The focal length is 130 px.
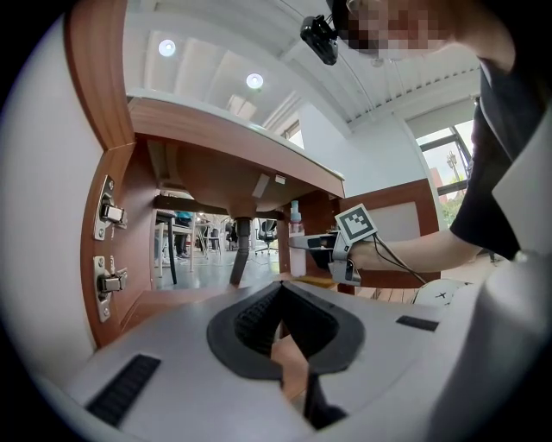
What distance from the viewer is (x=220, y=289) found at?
12.10 inches

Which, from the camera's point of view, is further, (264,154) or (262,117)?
(262,117)

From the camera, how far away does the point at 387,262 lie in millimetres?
200

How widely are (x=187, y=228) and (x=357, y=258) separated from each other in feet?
4.19

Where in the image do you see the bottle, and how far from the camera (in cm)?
[297,253], 30.3 cm

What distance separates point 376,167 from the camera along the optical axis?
189.7 centimetres

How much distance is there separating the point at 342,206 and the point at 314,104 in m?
2.22

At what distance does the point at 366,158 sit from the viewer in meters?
2.03

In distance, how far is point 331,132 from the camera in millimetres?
2616

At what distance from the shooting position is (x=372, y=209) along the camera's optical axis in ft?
1.13

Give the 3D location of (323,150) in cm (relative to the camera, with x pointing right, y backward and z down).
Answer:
(109.5, -282.0, -161.2)

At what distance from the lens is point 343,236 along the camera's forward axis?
0.23 meters

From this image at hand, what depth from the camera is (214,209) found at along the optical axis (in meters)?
0.51

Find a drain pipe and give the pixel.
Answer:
(242, 250)

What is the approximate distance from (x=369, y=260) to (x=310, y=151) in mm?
3503

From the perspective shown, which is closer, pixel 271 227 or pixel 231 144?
pixel 231 144

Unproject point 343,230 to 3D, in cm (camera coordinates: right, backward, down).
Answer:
(12.7, -23.3, 2.5)

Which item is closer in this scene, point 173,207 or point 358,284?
point 358,284

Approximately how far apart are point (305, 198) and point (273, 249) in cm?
267.2
